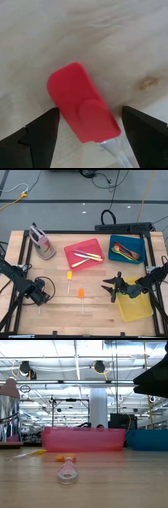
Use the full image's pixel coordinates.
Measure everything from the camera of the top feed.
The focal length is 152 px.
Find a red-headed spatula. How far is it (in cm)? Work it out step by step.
Pixel: (82, 109)
Endpoints: (73, 132), (108, 110)
Apparent size = √((108 − 73)² + (132 − 110)²) = 41 px
Physical size ≈ 3.0 cm
Depth = focal length × physical size / apparent size = 152 × 3.0 / 41 = 11.1 cm
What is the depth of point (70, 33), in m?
0.099
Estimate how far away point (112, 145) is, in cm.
12.6
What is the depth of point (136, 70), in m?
0.104
